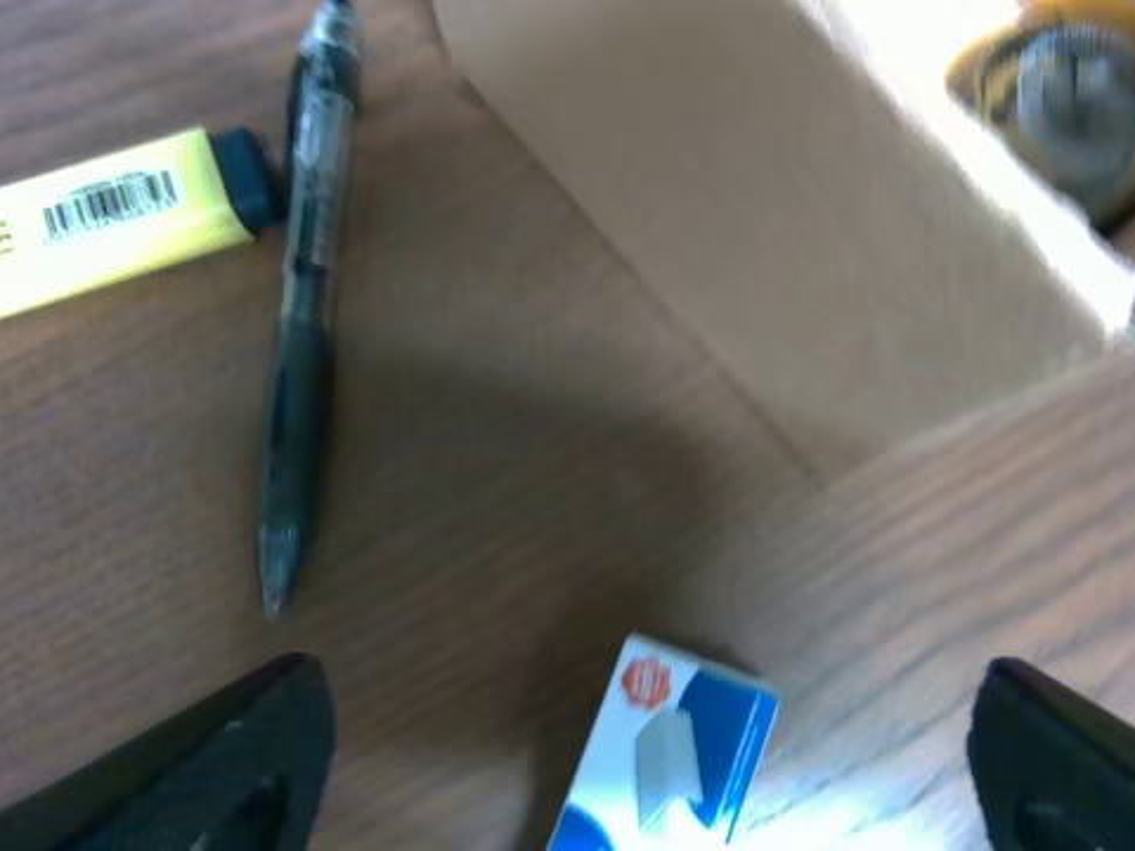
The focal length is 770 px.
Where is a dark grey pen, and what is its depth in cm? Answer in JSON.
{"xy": [322, 93], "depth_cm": 17.2}
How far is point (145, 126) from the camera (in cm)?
17.6
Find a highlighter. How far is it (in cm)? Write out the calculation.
Position in the image: (39, 239)
Edges: (52, 173), (87, 288)
Size in the image = √((87 - 52)² + (288 - 173)²) = 120 px
True size ≈ 2.4 cm
Depth = focal length · true size / size in the image = 770 · 2.4 / 120 = 15.4 cm
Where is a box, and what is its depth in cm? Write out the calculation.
Position in the image: (684, 710)
Edges: (590, 740), (743, 796)
Size in the image = √((743 - 590)² + (796 - 740)²) = 163 px
True size ≈ 2.9 cm
Depth = focal length · true size / size in the image = 770 · 2.9 / 163 = 13.7 cm
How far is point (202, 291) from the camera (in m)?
0.167
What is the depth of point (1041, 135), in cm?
16.0
